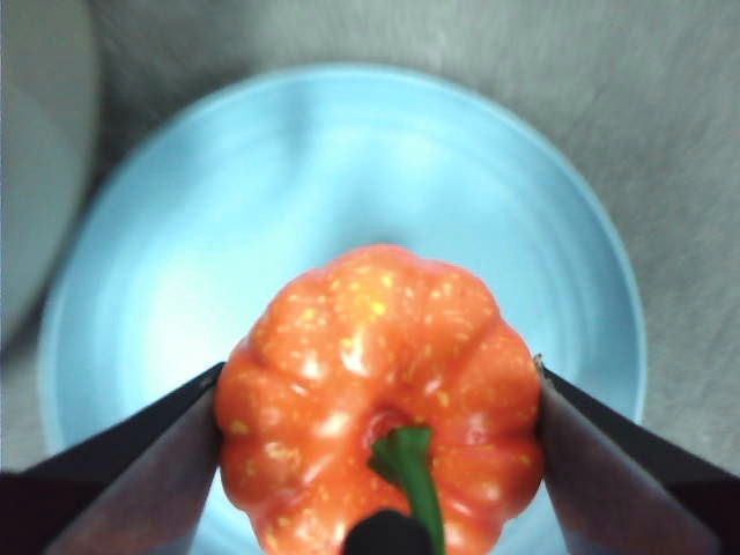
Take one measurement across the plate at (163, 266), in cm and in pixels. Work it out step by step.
Physical span ≈ 19.0 cm
Edges: (66, 264), (616, 233)
Span in the image = √((616 − 66)² + (264 − 233)²) = 551 px
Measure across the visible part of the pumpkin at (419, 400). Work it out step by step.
Physical span ≈ 6.8 cm
Edges: (215, 400), (538, 400)
Span in the image = 538 − 215 = 323 px
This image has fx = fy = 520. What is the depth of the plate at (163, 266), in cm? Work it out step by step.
Distance from the camera = focal length × physical span ÷ span in the image = 520 × 19.0 ÷ 551 = 17.9 cm
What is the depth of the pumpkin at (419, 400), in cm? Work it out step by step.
Distance from the camera = focal length × physical span ÷ span in the image = 520 × 6.8 ÷ 323 = 10.9 cm
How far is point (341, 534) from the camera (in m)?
0.10
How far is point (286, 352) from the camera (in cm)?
10.3
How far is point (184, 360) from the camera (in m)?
0.20
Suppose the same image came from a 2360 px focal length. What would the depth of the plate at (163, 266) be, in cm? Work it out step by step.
Distance from the camera = focal length × physical span ÷ span in the image = 2360 × 19.0 ÷ 551 = 81.4 cm
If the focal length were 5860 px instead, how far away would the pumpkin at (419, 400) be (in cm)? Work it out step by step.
Distance from the camera = focal length × physical span ÷ span in the image = 5860 × 6.8 ÷ 323 = 123.4 cm
